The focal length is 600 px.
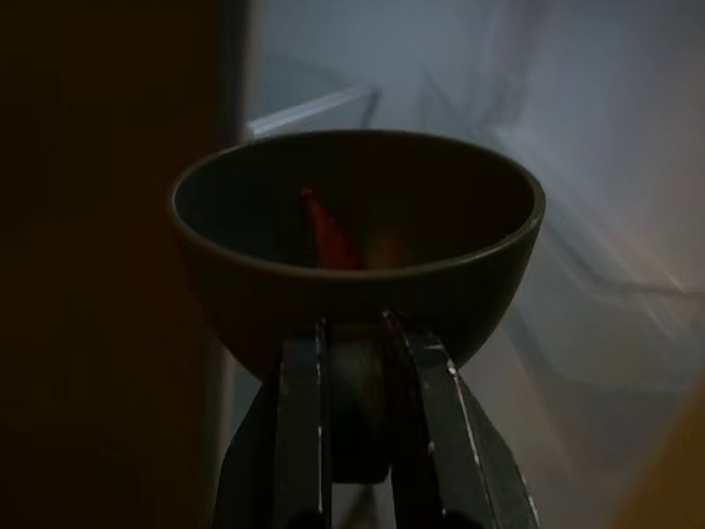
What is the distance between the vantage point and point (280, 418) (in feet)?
0.249

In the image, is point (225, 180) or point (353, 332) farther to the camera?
point (225, 180)

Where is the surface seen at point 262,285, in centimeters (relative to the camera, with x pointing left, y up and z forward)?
(1.7, -0.4, 11.0)

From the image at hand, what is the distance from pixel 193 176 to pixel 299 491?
114 mm

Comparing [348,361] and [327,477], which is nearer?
[327,477]

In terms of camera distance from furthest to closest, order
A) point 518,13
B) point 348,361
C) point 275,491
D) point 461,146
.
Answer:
1. point 518,13
2. point 461,146
3. point 348,361
4. point 275,491

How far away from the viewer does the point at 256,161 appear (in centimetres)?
18.3

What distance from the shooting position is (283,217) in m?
0.192

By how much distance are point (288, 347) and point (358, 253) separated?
10.5 centimetres

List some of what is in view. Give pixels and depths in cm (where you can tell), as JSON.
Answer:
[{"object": "chili", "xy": [324, 230], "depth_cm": 19.0}, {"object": "bowl", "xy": [356, 262]}]

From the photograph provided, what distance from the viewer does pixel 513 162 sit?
157 mm

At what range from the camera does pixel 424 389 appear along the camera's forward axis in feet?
0.262

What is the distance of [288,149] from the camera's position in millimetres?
187

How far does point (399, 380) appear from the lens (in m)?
0.090

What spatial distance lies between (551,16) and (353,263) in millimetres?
506

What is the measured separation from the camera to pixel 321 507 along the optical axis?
6.6 centimetres

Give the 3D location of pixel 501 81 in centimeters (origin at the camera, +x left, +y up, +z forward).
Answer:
(-15.9, 19.8, 64.7)

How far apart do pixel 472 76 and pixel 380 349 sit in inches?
24.24
